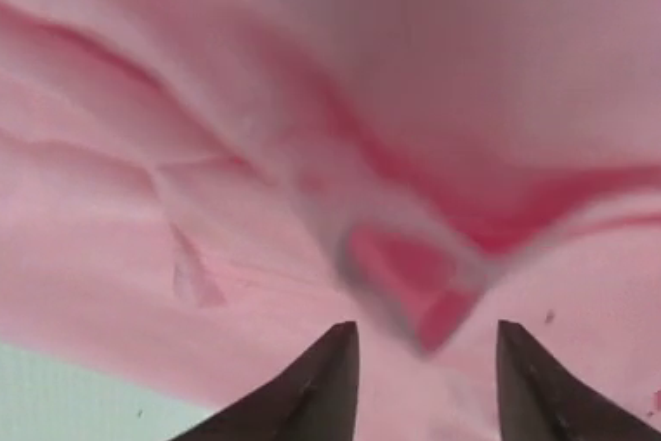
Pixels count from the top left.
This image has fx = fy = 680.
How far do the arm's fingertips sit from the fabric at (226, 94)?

7.7 centimeters.

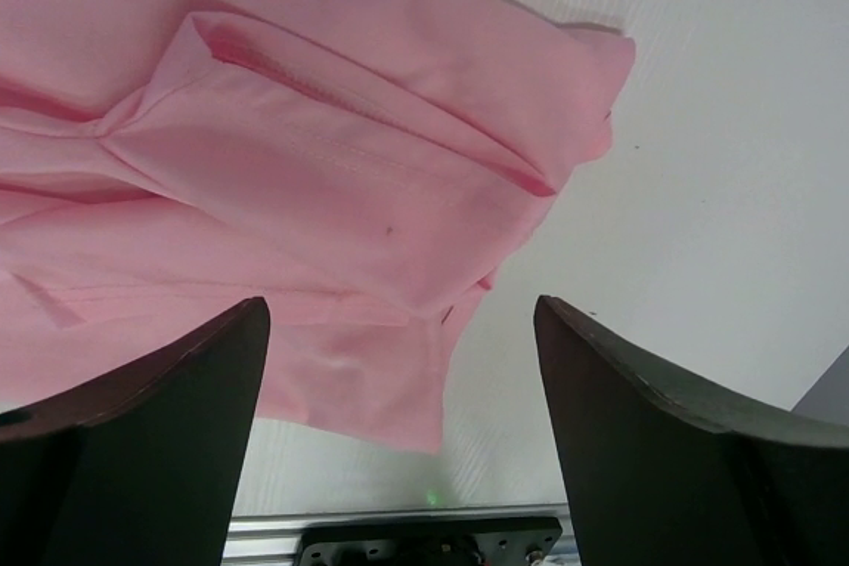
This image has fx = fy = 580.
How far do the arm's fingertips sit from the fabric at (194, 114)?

10.8 centimeters.

